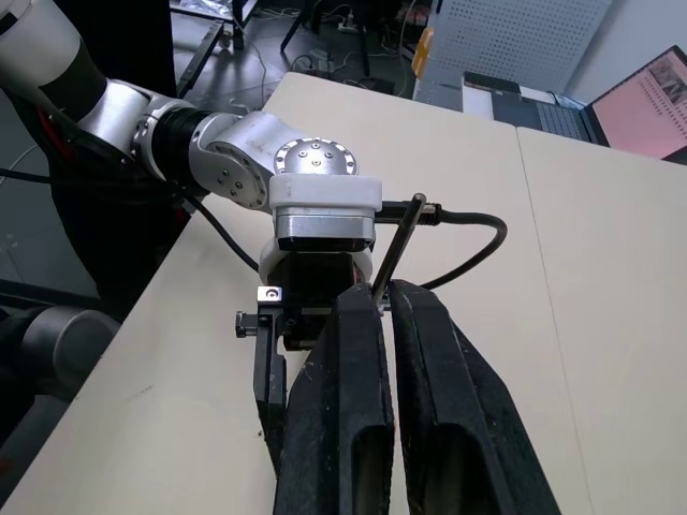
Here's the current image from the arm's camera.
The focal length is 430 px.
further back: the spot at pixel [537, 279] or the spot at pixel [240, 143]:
the spot at pixel [537, 279]
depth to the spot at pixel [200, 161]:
30 centimeters
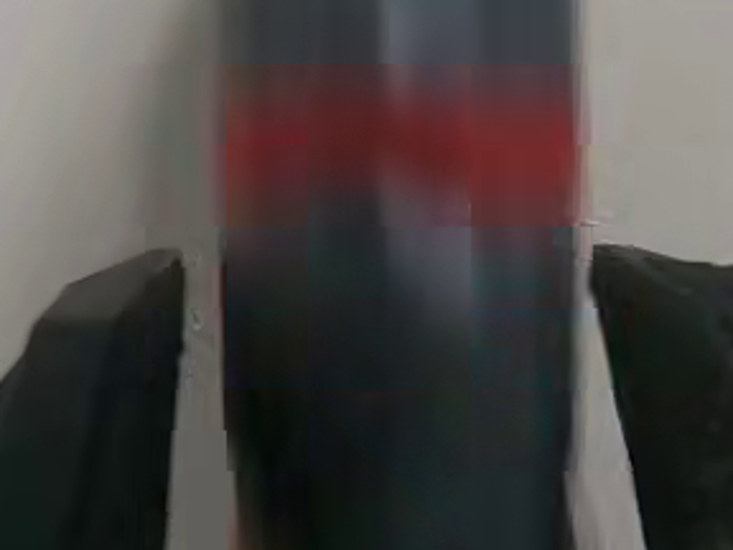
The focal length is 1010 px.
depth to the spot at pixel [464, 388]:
9 centimeters
